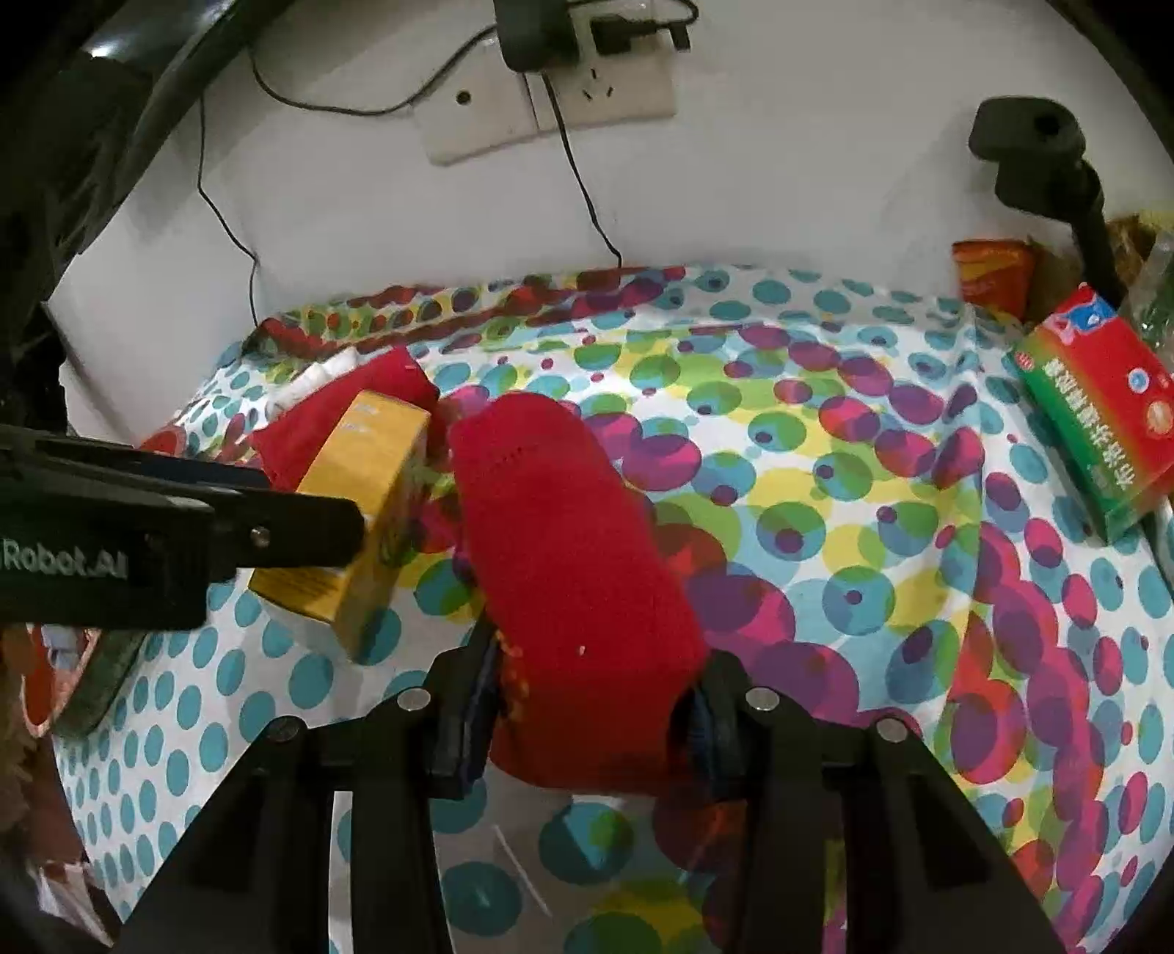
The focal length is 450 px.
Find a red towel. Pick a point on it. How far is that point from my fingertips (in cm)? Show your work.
Where the fingertips would meet: pixel (589, 623), depth ≈ 12.9 cm
Red towel: pixel (601, 637), depth ≈ 8.1 cm
Forward = object depth - fingertip depth = 8.1 - 12.9 = -4.8 cm
Right of the fingertips ≈ 0.2 cm
Down from the fingertips ≈ -1.1 cm
Distance = √(forward² + right² + down²) = √((-4.8)² + 0.2² + (-1.1)²) = 4.9 cm
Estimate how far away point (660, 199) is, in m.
0.241
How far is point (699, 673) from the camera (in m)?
0.081
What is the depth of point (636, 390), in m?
0.206
